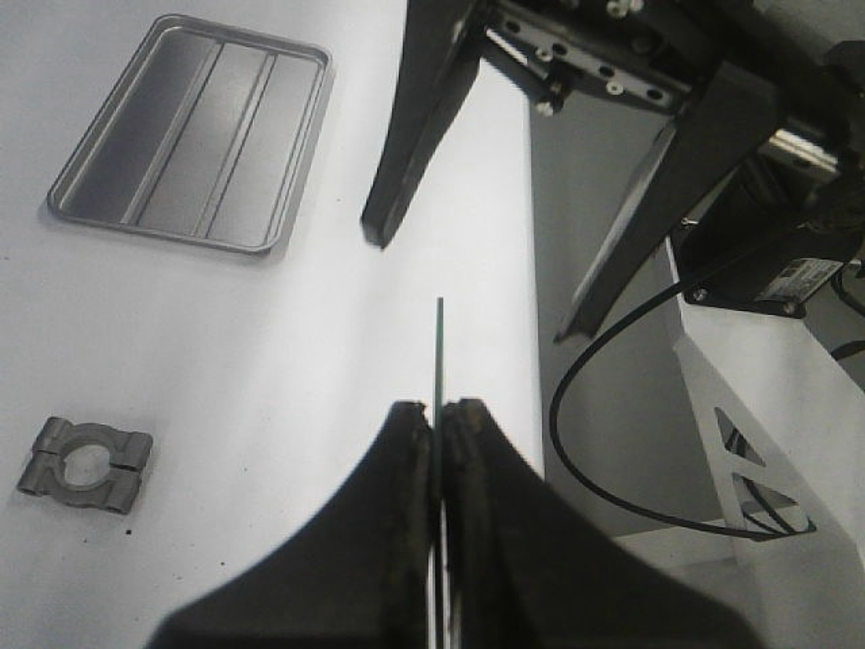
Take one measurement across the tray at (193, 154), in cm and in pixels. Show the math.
Actual size ≈ 15.2 cm
Edge pixels: (100, 111), (310, 161)
Size in pixels = √((310 − 100)² + (161 − 111)²) = 216 px
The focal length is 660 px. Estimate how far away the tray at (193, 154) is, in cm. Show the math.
Depth = focal length × actual size / size in pixels = 660 × 15.2 / 216 = 46.4 cm
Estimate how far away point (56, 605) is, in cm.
30.2
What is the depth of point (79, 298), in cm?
39.8
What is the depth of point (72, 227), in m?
0.43
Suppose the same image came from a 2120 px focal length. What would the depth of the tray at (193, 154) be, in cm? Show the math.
Depth = focal length × actual size / size in pixels = 2120 × 15.2 / 216 = 149.2 cm
